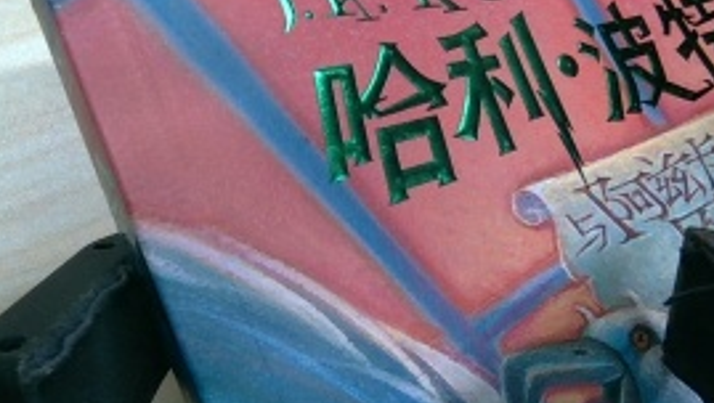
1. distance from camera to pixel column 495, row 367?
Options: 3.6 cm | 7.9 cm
7.9 cm
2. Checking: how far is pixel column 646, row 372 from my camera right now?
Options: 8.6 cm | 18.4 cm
8.6 cm
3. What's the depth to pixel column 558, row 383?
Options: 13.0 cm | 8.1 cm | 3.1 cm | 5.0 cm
8.1 cm
